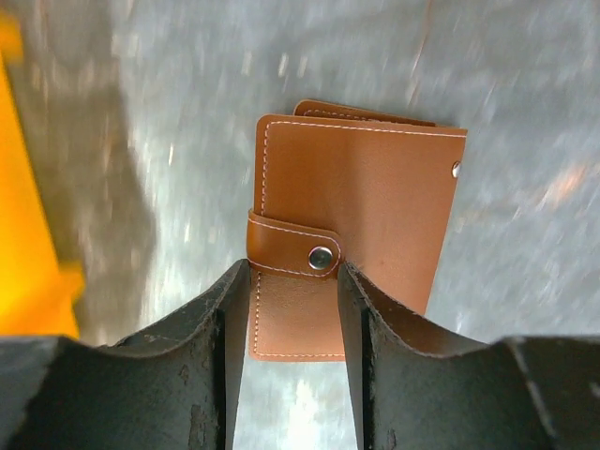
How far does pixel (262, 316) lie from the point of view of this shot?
Close to 148 millimeters.
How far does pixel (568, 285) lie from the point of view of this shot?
Close to 181 millimeters.
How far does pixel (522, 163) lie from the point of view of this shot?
Close to 159 millimeters.
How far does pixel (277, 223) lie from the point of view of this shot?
Close to 135 millimeters.
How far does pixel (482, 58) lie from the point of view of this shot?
Close to 144 millimeters.
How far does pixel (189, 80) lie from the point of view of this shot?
Close to 137 millimeters.
